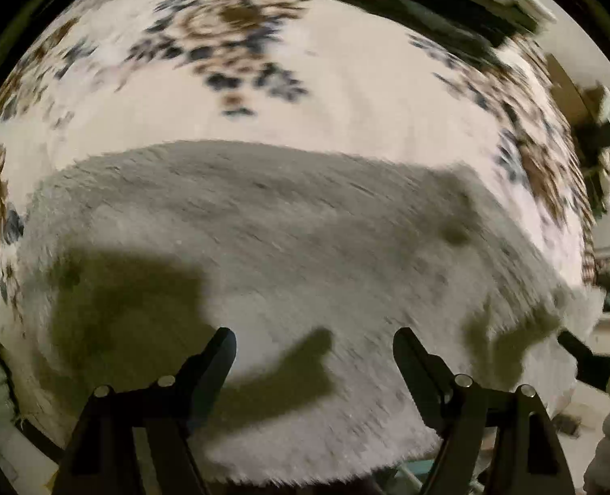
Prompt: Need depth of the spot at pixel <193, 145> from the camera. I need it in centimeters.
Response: approx. 13.9cm

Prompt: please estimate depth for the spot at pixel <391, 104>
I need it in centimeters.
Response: approx. 17.4cm

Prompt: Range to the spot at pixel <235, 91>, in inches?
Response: approx. 5.8in

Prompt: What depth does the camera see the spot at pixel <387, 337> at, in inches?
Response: approx. 5.9in

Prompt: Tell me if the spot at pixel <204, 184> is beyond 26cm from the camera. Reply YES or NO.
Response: NO

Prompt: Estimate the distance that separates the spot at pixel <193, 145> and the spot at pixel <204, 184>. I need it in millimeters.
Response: approx. 29mm

